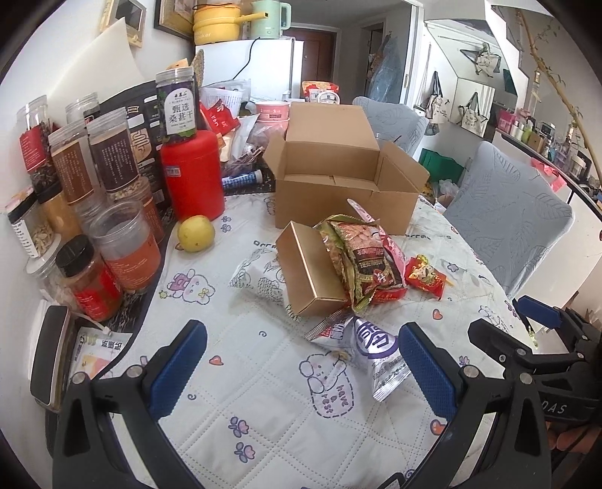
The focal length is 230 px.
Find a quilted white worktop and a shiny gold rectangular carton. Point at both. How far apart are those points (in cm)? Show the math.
Quilted white worktop: pixel (264, 379), depth ≈ 20.3 cm
Shiny gold rectangular carton: pixel (310, 272), depth ≈ 22.1 cm
Offset in the image plane ≈ 11.5 cm
Depth offset = 22.1 - 20.3 = 1.8 cm
Total distance = √(offset in the image plane² + depth offset²) = √(11.5² + 1.8²) = 11.6 cm
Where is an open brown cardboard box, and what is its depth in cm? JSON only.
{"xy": [341, 188], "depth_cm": 32.0}
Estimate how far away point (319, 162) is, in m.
0.523
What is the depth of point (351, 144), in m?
0.501
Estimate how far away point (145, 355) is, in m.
0.195
